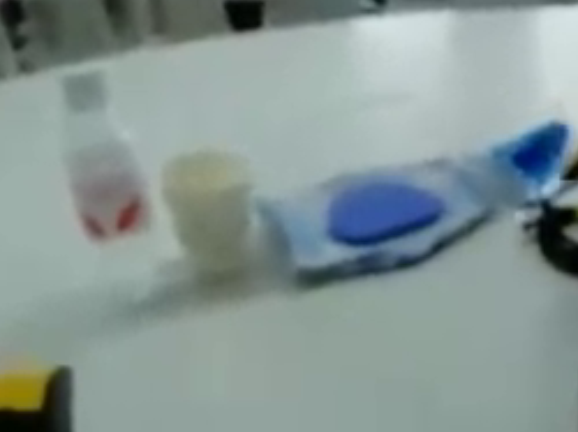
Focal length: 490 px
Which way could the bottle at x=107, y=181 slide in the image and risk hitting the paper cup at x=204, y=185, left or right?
Right.

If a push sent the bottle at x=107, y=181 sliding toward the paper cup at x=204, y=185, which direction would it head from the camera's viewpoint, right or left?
Right.

